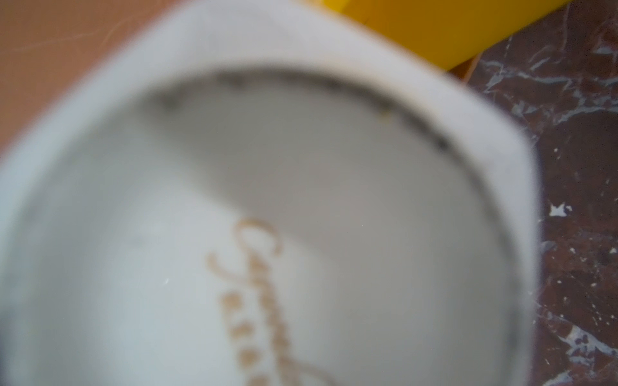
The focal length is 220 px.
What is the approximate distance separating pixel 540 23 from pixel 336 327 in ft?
0.658

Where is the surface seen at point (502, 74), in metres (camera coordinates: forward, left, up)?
(0.131, -0.121, 0.068)

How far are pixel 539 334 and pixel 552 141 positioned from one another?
0.126 metres

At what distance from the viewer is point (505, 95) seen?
13.2 centimetres

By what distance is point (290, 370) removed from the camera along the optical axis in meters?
0.100

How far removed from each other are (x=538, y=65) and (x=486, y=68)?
0.105 feet

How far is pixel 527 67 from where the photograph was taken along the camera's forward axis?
0.131m

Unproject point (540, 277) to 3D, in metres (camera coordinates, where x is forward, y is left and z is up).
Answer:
(0.149, -0.165, -0.053)

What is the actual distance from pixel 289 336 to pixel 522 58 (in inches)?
7.82

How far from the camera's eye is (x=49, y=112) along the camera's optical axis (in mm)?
119

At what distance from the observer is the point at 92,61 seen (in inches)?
4.61

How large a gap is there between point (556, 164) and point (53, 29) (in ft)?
0.992

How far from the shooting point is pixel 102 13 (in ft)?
0.375

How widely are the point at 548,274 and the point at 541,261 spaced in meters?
0.011

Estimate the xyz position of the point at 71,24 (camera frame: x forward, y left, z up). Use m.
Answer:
(0.115, 0.121, 0.084)

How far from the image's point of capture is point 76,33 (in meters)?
0.115

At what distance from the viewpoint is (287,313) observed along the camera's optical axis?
10.4cm

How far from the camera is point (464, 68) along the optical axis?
0.380 feet
